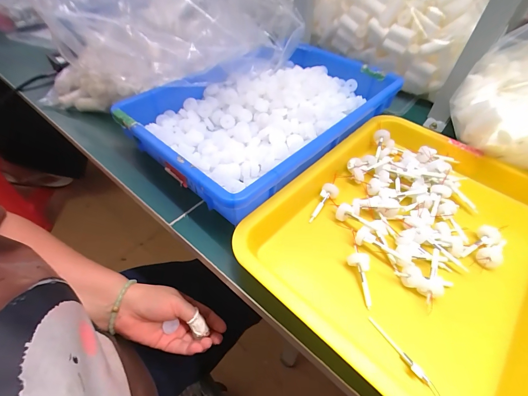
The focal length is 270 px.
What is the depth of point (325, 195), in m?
0.313
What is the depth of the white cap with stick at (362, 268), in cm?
26.1
